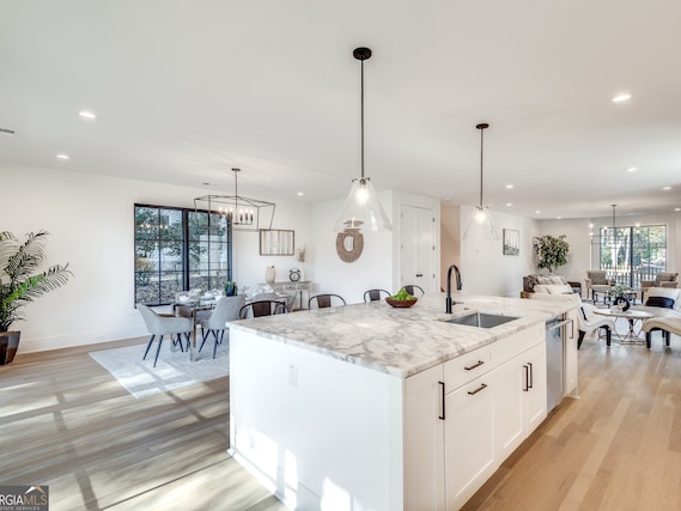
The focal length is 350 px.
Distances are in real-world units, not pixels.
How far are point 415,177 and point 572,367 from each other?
3473mm

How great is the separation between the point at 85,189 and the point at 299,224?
4.02 meters

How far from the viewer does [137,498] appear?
206 cm

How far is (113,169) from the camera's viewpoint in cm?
531

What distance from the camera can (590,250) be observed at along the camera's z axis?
38.3ft

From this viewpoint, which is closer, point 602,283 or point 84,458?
point 84,458

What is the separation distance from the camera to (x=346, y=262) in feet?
25.3

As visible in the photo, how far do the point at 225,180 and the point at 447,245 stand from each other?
19.8 ft

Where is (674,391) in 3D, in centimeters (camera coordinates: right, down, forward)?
(335, 137, 341)

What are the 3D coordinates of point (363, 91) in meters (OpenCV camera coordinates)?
(0.17, -1.18, 2.54)

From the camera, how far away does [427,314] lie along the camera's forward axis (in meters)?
2.82

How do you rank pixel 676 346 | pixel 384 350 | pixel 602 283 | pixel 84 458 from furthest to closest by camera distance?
1. pixel 602 283
2. pixel 676 346
3. pixel 84 458
4. pixel 384 350

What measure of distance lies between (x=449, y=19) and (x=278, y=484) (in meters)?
2.74

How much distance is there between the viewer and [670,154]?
4.22 metres

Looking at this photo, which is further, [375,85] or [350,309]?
[350,309]

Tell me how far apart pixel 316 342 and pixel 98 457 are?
1882 mm

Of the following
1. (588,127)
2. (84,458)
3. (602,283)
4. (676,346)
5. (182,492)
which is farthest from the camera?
(602,283)

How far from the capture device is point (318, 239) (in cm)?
836

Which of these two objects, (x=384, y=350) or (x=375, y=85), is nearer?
(x=384, y=350)

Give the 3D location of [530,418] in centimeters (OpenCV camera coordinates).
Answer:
(136, 116, 247)

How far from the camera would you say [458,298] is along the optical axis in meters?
3.72

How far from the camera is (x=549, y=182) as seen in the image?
5940 millimetres

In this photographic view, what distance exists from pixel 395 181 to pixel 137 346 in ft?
15.6
